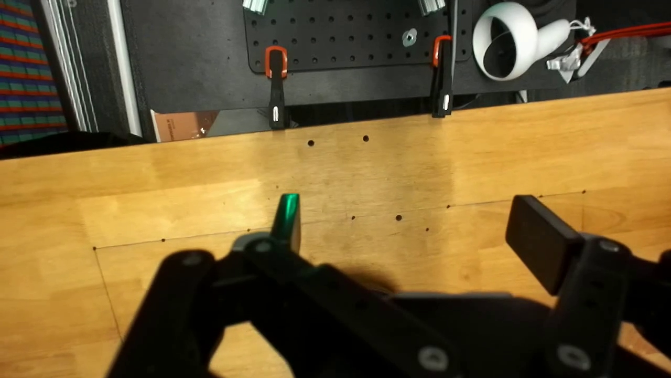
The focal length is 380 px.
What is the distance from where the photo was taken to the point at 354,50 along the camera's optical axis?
566 millimetres

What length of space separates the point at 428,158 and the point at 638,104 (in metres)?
0.324

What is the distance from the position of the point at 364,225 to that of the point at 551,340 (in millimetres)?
519

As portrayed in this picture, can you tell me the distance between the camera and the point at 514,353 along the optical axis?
0.255 ft

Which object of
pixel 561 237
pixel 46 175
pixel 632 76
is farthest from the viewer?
pixel 632 76

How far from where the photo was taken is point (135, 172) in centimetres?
56.8

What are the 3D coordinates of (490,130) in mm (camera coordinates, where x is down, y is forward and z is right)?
(-90, 575, 230)

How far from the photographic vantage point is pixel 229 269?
0.368 ft

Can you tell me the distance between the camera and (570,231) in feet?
0.418

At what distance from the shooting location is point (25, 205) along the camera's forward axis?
57.0 cm

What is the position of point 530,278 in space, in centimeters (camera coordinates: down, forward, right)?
(13.9, 61.0, 30.7)

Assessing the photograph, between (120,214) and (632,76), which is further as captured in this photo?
(632,76)

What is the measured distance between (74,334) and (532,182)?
74.4cm

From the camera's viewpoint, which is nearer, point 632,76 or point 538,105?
point 538,105

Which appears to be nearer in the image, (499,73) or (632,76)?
(499,73)

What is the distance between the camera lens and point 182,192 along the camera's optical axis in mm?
573

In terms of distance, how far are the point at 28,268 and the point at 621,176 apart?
0.914 meters

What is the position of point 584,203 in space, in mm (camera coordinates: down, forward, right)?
(21, 595, 383)

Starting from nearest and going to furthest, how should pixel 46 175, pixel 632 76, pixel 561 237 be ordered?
pixel 561 237, pixel 46 175, pixel 632 76

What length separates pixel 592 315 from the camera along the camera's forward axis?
7.9 cm

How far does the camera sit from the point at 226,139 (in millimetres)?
566

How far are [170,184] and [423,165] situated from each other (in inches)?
14.88

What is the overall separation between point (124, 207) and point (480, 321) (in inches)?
23.60
